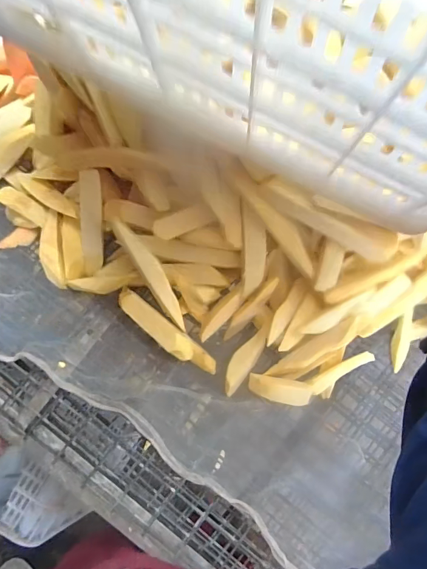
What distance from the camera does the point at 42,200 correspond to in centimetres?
62.5

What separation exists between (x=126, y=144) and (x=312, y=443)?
492 millimetres

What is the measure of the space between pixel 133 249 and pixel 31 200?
7.59 inches

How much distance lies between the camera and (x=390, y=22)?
207 mm

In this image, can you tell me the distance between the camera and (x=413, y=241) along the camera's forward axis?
524mm

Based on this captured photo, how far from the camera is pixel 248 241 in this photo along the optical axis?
545 mm

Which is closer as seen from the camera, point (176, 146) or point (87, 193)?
point (176, 146)

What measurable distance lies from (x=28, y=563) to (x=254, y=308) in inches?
47.00

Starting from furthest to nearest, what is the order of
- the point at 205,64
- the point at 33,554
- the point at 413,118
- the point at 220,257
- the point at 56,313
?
the point at 33,554 → the point at 56,313 → the point at 220,257 → the point at 205,64 → the point at 413,118

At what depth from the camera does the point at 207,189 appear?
531 millimetres

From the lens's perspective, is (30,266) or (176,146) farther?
(30,266)

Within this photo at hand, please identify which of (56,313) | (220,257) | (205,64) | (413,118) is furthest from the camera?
(56,313)

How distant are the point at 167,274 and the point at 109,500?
13.11 inches

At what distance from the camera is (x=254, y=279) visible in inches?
21.84

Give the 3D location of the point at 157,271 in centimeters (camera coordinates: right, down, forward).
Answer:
(-7.4, -1.0, 56.9)

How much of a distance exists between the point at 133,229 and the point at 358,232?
0.29 m

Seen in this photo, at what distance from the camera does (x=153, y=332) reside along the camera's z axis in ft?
1.82

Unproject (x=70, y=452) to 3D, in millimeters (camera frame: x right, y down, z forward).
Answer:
(-216, 257, 585)

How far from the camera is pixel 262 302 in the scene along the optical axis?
570 mm

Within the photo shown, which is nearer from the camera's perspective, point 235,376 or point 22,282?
point 235,376

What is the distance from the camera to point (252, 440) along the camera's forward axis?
605 millimetres

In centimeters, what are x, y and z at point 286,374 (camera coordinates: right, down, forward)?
(10.6, 13.4, 55.5)

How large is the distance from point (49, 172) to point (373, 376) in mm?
582
